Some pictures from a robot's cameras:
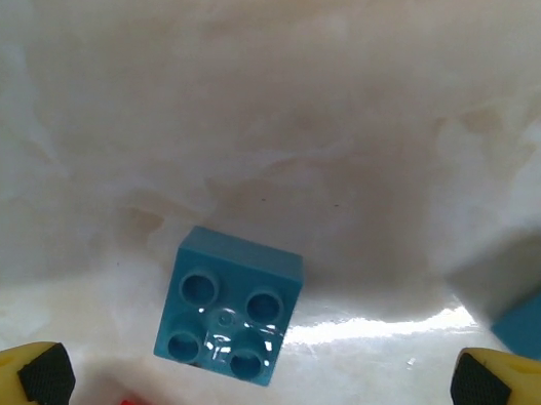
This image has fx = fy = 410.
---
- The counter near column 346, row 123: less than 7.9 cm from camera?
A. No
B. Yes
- A
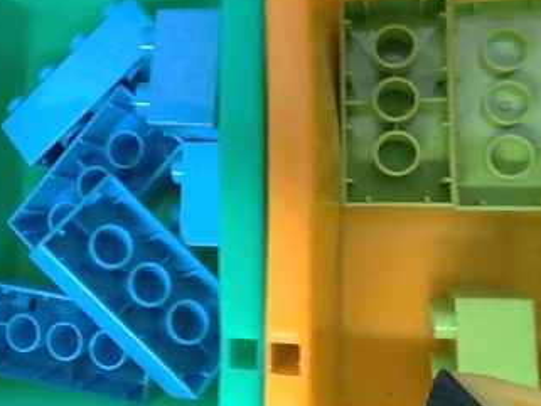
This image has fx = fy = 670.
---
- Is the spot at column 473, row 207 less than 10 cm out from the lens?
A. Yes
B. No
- B
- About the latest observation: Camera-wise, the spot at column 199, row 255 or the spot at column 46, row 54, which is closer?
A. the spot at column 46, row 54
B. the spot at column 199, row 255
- B
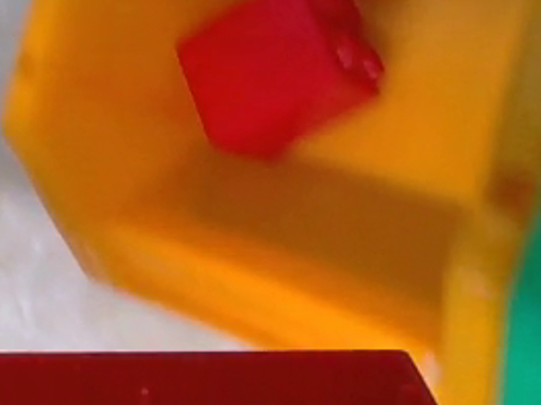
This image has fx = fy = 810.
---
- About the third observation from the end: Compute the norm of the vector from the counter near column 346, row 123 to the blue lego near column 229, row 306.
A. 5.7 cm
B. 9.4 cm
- A
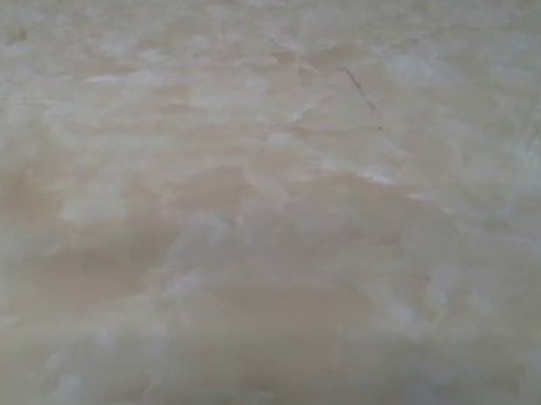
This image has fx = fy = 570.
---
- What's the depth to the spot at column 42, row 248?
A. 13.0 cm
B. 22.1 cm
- B
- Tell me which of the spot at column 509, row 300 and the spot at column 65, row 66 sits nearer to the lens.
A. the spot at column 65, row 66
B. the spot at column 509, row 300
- B
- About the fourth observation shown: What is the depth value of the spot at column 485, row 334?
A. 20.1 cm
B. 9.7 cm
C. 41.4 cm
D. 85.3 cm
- A
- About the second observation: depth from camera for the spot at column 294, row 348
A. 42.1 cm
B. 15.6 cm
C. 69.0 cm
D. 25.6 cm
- B
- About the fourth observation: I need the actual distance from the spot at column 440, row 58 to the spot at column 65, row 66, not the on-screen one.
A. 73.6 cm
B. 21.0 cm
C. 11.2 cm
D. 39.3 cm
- B
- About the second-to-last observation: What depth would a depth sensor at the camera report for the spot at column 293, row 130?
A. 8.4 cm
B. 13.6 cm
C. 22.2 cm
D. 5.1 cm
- C
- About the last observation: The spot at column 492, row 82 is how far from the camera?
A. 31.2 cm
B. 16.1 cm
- A
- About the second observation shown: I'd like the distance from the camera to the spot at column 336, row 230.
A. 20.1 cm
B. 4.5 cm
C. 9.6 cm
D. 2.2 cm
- A
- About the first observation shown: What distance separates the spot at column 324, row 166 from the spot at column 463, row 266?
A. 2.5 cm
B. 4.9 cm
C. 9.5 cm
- B
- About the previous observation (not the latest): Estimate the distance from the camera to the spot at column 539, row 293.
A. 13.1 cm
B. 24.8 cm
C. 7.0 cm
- A
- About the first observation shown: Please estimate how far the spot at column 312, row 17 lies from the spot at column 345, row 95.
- 2.1 cm
